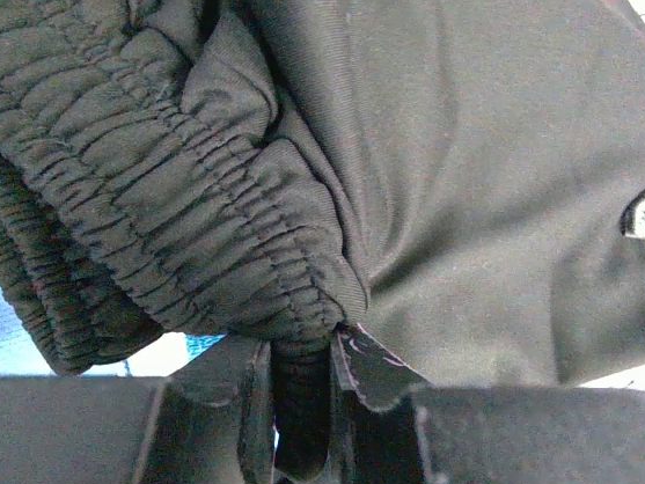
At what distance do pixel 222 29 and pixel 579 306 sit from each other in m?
0.181

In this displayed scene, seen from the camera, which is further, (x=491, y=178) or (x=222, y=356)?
(x=491, y=178)

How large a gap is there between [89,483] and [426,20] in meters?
0.167

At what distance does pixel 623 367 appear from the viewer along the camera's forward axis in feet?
0.663

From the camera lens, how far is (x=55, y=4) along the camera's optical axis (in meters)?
0.100

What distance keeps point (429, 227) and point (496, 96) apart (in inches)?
2.31

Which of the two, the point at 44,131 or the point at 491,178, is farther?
the point at 491,178

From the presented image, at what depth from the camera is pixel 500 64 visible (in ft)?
0.573

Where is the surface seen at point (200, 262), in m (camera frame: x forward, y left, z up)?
(0.096, 0.026, -0.004)

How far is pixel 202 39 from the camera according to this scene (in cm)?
11.6

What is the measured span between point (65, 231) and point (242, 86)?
0.186 feet

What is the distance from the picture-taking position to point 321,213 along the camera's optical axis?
0.350 feet

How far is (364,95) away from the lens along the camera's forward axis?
14.5cm

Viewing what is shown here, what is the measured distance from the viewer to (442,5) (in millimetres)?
161

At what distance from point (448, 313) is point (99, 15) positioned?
14.6 cm

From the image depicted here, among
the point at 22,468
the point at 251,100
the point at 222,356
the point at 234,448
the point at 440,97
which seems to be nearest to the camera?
the point at 22,468

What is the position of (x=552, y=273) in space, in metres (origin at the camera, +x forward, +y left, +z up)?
(0.196, -0.099, -0.014)

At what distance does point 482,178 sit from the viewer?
0.576ft

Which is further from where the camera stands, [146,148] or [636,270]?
[636,270]

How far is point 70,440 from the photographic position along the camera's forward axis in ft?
0.099

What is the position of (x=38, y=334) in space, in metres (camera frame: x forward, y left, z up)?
(0.110, 0.072, -0.023)

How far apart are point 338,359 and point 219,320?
0.027 m

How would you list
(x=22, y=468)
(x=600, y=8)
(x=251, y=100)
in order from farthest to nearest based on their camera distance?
(x=600, y=8) → (x=251, y=100) → (x=22, y=468)
